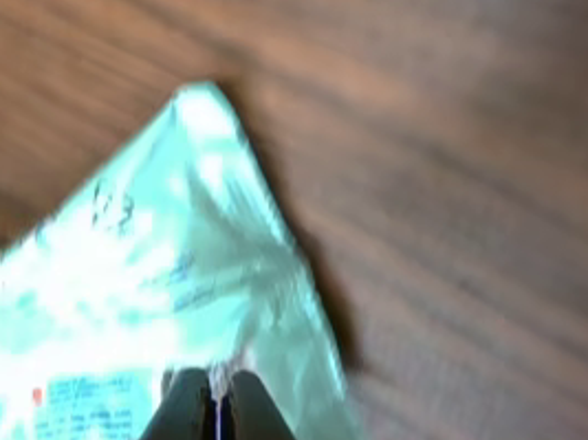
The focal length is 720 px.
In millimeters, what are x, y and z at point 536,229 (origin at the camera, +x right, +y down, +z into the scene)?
(45, 1, 141)

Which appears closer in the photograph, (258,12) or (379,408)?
(258,12)

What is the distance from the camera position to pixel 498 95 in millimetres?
134

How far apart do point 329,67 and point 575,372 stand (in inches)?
3.05

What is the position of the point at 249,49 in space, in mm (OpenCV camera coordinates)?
(-9, -36, 147)

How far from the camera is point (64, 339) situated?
0.519ft

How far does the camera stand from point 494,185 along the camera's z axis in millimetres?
141

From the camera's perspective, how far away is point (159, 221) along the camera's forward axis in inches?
5.68

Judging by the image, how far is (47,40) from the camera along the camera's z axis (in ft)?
0.538

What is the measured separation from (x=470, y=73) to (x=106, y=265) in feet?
0.267

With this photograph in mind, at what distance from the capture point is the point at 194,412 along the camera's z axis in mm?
81

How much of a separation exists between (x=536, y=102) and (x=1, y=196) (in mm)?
138

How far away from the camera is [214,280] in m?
0.148

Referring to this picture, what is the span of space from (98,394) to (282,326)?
5.0cm

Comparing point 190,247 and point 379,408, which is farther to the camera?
point 379,408

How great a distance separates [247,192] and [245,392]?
69 millimetres

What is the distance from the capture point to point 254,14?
0.144m

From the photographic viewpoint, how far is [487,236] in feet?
0.477

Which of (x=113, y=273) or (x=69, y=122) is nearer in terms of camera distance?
(x=113, y=273)

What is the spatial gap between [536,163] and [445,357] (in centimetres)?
4.7

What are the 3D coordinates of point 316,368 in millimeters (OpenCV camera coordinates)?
(4, 31, 156)
